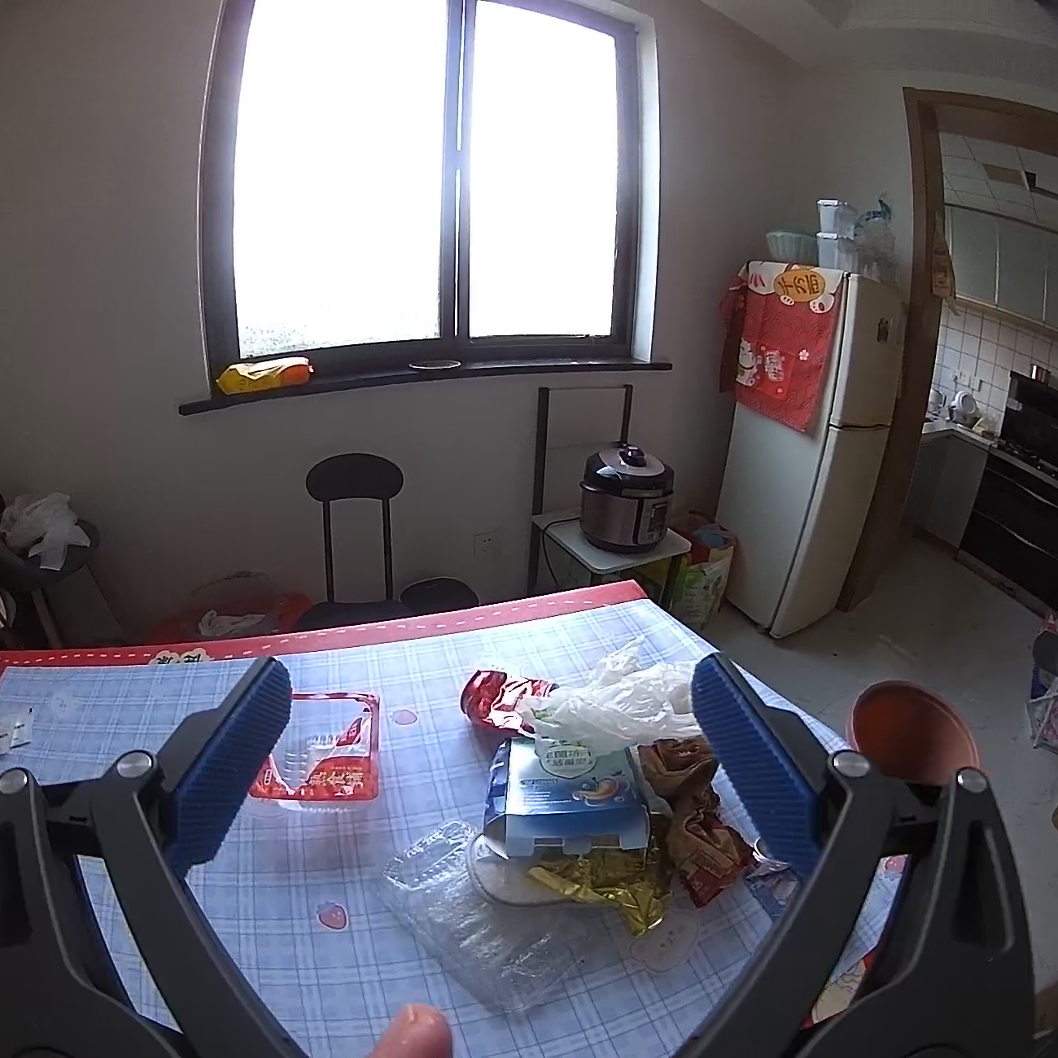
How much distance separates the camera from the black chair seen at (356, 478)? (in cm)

120.4 cm

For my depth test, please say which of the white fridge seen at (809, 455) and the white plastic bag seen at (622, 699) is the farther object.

the white fridge

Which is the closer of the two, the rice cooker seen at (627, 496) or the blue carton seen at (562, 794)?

the blue carton

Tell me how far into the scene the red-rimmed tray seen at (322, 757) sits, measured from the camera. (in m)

0.433 m

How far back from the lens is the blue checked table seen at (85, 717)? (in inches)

18.0 in

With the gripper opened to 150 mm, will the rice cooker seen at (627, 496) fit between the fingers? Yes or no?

no

